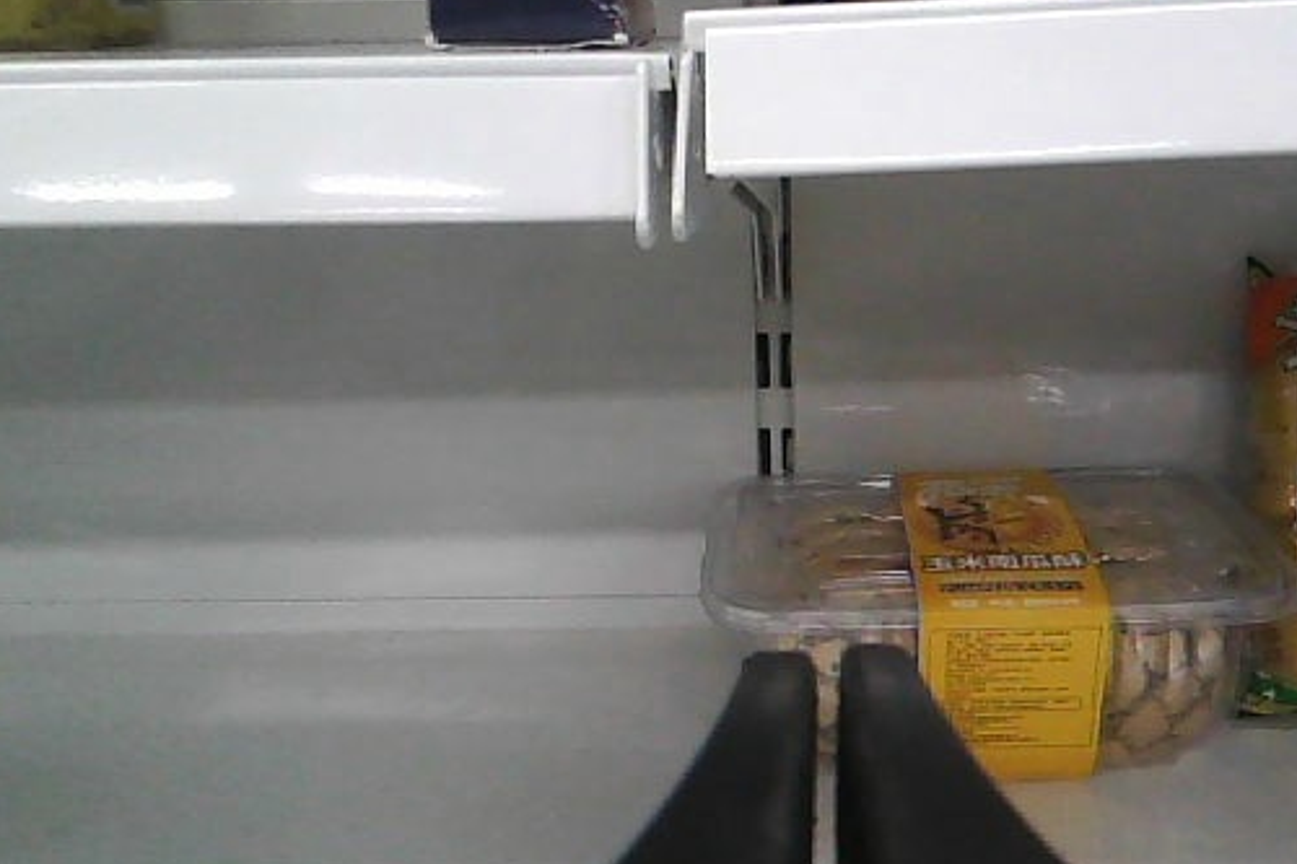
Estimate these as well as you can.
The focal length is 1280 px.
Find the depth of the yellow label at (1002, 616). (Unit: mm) Roughly 495mm.
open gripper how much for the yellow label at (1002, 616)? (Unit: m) Roughly 0.07m.
